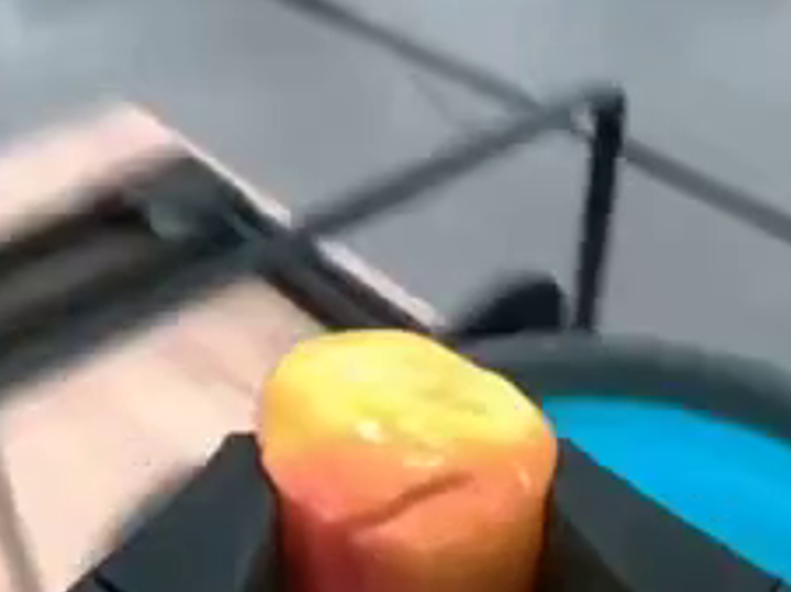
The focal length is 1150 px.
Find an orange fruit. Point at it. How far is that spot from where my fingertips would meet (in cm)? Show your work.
Where the fingertips would meet: pixel (407, 484), depth: about 10.9 cm
Orange fruit: pixel (404, 488), depth: about 9.0 cm
Forward = object depth - fingertip depth = 9.0 - 10.9 = -1.9 cm
Right of the fingertips: about -0.2 cm
Down from the fingertips: about -0.3 cm
Total distance = sqrt(forward^2 + right^2 + down^2) = sqrt((-1.9)^2 + (-0.2)^2 + (-0.3)^2) = 1.9 cm
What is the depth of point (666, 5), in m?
2.803
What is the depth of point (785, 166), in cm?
218.4
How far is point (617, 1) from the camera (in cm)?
282.1
